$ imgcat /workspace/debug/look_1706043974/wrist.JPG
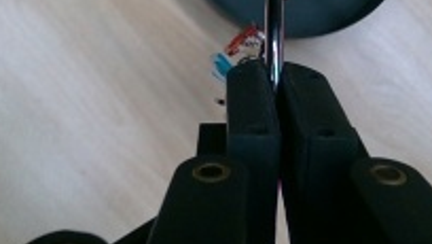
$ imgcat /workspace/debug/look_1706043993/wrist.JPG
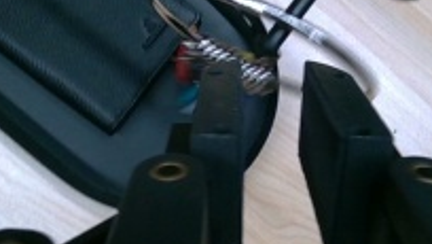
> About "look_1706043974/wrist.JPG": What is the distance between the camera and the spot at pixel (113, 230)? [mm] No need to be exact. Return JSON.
{"answer_mm": 320}
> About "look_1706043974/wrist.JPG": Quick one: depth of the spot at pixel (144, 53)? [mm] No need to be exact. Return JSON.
{"answer_mm": 306}
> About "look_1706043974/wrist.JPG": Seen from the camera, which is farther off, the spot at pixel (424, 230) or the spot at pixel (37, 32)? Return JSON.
{"answer": "spot at pixel (37, 32)"}
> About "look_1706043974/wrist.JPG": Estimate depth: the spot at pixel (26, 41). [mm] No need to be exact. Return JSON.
{"answer_mm": 299}
